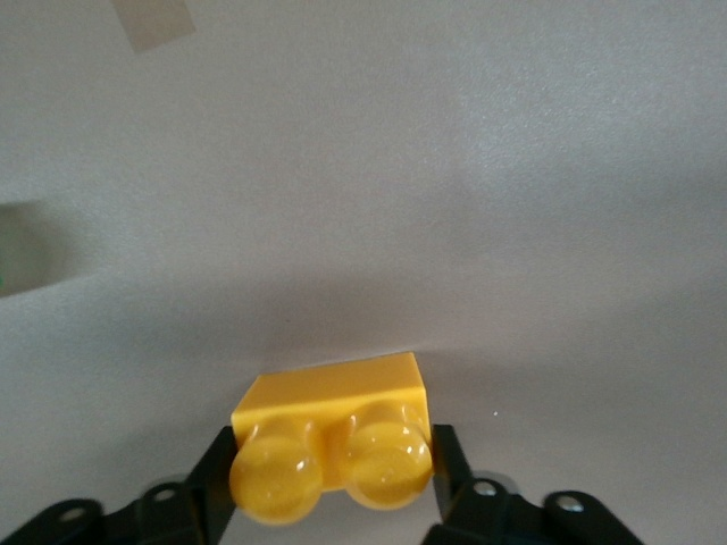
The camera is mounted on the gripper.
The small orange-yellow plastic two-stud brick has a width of 5.8 centimetres.
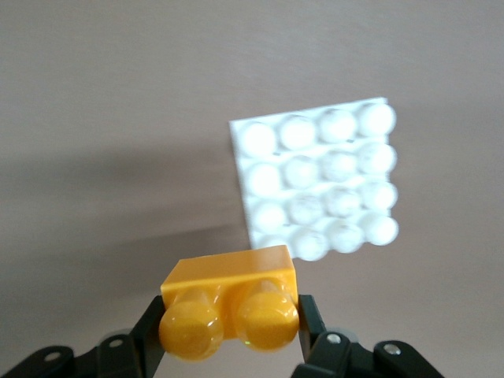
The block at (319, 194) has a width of 12.3 centimetres.
